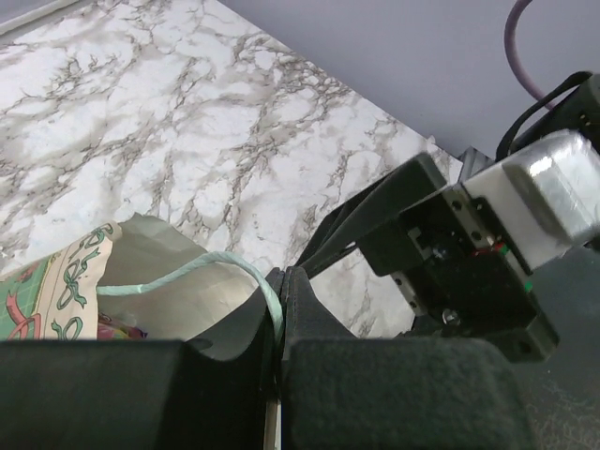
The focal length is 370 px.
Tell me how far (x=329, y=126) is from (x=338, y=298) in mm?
318

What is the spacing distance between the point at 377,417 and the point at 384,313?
50.9 centimetres

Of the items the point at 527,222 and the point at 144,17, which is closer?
the point at 527,222

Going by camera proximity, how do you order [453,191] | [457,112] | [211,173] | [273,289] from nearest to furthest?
[273,289]
[453,191]
[211,173]
[457,112]

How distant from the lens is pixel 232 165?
54.5 cm

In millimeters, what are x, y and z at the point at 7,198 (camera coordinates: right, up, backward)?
(-341, 37, -420)

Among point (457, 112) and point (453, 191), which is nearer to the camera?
point (453, 191)

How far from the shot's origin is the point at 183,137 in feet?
1.771

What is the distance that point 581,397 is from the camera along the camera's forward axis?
1.821 feet

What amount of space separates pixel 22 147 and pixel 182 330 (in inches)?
12.84

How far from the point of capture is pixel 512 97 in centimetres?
65.1

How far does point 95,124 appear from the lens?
1.645ft

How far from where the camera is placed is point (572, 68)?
58.1 centimetres

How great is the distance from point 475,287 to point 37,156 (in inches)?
20.15

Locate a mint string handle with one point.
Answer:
[219,257]

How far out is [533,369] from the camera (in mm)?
550

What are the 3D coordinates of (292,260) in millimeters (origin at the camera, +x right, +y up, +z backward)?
(-14, -41, -507)

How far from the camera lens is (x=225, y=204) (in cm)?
51.1
